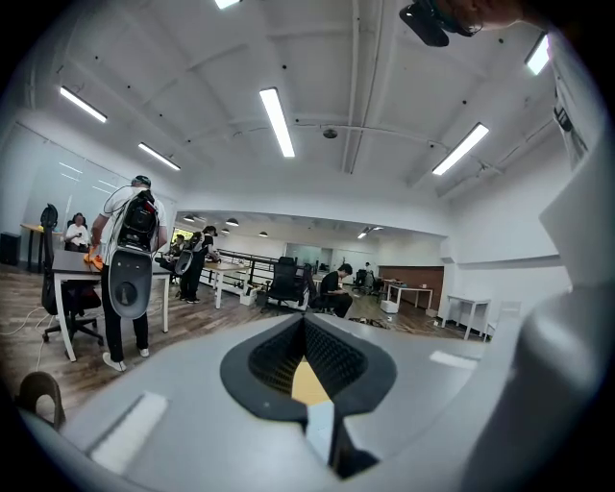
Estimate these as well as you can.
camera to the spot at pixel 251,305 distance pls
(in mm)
2878 millimeters
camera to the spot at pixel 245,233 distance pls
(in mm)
5611 millimeters
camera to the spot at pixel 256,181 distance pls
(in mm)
3642 millimeters
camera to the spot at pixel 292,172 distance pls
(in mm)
3526 millimeters
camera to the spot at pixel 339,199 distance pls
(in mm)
3283 millimeters
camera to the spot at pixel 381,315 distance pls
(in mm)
3200 millimeters
